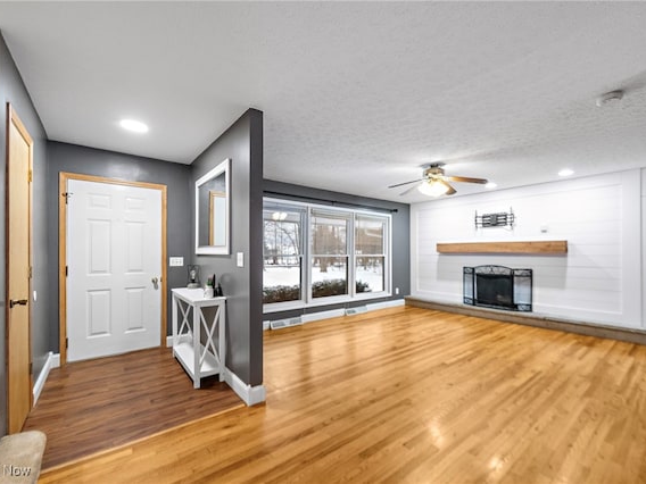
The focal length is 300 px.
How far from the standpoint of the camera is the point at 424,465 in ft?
5.75

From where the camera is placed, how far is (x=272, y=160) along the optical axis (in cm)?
398

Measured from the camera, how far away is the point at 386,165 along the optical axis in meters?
4.15

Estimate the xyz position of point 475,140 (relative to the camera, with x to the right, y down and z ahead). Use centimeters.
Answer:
(164, -109, 319)

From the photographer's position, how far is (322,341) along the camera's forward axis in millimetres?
4240

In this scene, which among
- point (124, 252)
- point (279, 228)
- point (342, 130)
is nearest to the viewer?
point (342, 130)

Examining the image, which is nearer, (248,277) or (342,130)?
(248,277)

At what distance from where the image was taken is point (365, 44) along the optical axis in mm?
1719

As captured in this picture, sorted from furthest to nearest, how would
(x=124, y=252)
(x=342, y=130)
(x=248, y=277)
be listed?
(x=124, y=252) > (x=342, y=130) > (x=248, y=277)

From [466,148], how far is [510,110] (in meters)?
0.94

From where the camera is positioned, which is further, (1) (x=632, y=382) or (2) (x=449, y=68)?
(1) (x=632, y=382)

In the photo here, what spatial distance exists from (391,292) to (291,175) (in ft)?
12.0

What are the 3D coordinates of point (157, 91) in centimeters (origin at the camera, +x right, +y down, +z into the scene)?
(-122, -112, 228)

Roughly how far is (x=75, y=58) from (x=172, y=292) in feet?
8.40

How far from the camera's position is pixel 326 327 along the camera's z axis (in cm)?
500

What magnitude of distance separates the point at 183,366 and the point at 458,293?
532cm

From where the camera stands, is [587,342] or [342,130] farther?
[587,342]

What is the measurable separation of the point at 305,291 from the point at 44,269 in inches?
137

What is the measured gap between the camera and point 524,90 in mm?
2180

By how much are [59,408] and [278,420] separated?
174 cm

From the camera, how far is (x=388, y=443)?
6.41 feet

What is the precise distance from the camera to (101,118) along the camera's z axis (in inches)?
107

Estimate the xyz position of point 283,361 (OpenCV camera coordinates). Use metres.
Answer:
(-0.44, 1.37, 3.46)
